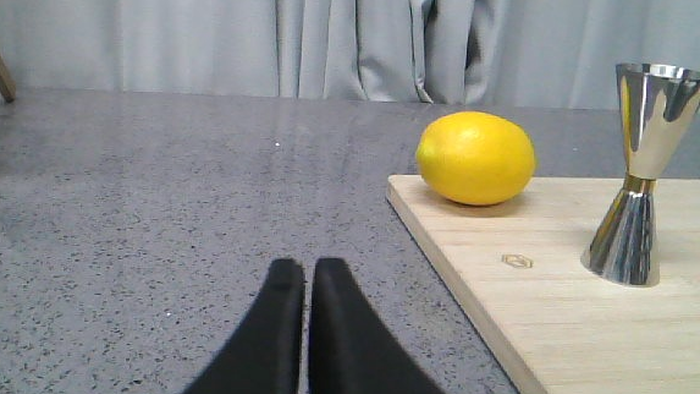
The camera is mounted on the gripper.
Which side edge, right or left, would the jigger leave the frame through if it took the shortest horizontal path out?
right
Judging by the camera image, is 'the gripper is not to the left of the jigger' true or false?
false
